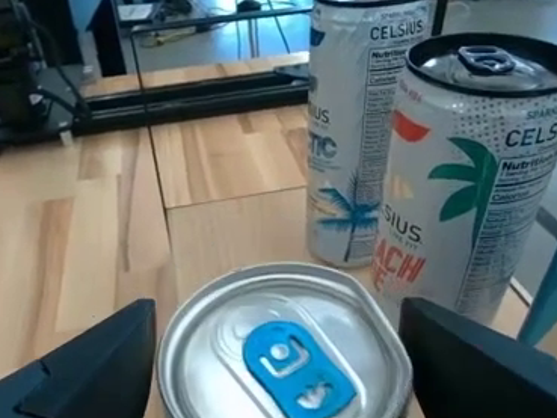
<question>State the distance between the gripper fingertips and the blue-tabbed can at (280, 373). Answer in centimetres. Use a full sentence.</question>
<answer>The separation between the fingertips and the blue-tabbed can at (280, 373) measures 1.4 centimeters.</answer>
